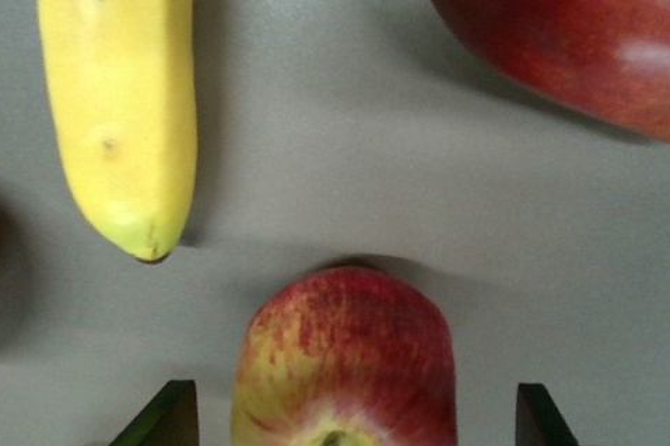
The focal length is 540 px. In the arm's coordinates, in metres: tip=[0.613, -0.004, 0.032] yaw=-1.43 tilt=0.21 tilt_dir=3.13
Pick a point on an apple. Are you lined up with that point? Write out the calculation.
Apple: at (344, 425)
Spot straight below the gripper: (356, 412)
Offset right in the picture ≈ -0.001 m
Offset up in the picture ≈ 0.015 m (measured parallel to the ground, though from here the point appears below the landing spot)
Picture right, in the arm's axes = (cos(yaw), sin(yaw)) = (cos(-1.43), sin(-1.43)) = (0.140, -0.990)
Picture up, in the arm's axes = (-sin(yaw), cos(yaw)) = (0.990, 0.140)
Move = offset right × picture right + offset up × picture up = -0.001 × (0.140, -0.990) + 0.015 × (0.990, 0.140) = (0.015, 0.003) m
Target = tip + move = (0.613, -0.004) + (0.015, 0.003) = (0.628, -0.001) m
Length of the move = √(0.015² + 0.003²) = 0.015 m
Lined up (within 0.02 m)? 0.015 < 0.02, so yes
